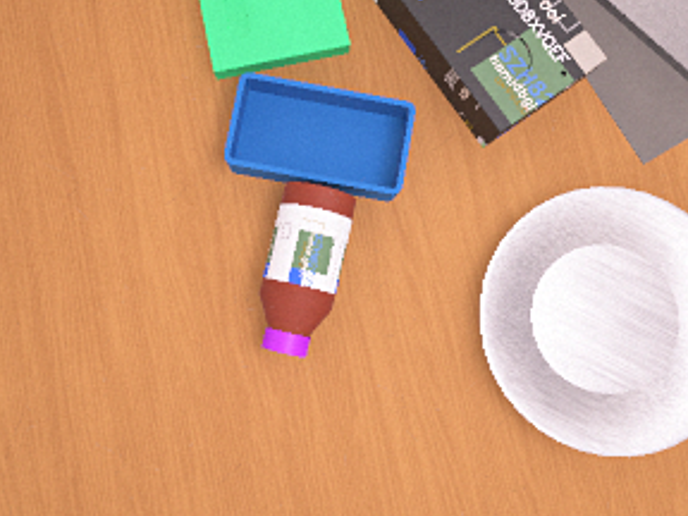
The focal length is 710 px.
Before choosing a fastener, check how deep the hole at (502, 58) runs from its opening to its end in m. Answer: 0.003
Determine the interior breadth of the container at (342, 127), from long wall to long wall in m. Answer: 0.057
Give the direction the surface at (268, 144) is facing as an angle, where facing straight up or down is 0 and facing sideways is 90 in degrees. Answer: 0
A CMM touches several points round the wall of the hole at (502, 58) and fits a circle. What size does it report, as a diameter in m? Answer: 0.039
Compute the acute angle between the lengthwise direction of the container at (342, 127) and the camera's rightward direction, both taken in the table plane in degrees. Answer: 10
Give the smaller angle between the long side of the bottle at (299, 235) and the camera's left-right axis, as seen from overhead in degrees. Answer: 77
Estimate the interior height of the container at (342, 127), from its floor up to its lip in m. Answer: 0.029
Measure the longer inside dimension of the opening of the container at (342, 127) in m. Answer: 0.114
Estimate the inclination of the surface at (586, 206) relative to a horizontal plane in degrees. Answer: 17
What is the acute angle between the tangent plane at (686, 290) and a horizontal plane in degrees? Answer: 23
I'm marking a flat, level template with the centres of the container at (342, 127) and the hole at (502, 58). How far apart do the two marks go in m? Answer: 0.130
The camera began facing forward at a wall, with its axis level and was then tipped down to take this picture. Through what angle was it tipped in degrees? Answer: 85
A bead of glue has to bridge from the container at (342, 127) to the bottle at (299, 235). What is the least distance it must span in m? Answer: 0.005
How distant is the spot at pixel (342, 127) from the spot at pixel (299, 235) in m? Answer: 0.099
